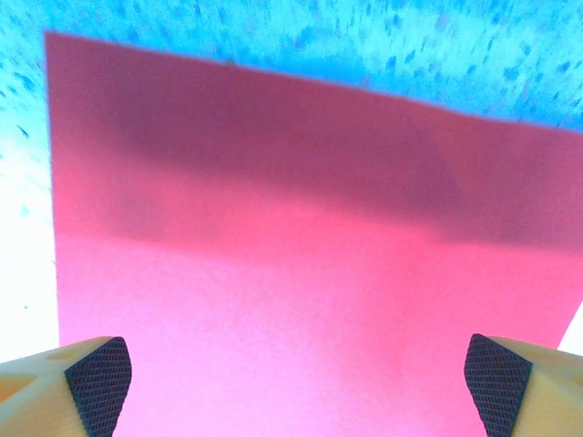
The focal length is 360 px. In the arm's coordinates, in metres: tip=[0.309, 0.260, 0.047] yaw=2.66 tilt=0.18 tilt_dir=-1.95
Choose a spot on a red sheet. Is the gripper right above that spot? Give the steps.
Red sheet: pixel (296, 248)
Going straight down, the gripper lands at: (299, 290)
Error right in the picture ~ -0.001 m
Error up in the picture ~ 0.017 m
Picture right, in the arm's axes = (cos(yaw), sin(yaw)) = (cos(2.66), sin(2.66)) = (-0.886, 0.463)
Picture up, in the arm's axes = (-sin(yaw), cos(yaw)) = (-0.463, -0.886)
Move = error right * picture right + error up * picture up = -0.001 * (-0.886, 0.463) + 0.017 * (-0.463, -0.886) = (-0.007, -0.016) m
Target = tip + move = (0.309, 0.260) + (-0.007, -0.016) = (0.302, 0.244) m
Length of the move = sqrt((-0.007)**2 + (-0.016)**2) = 0.017 m
Lined up (within 0.02 m)? 0.017 < 0.02, so yes
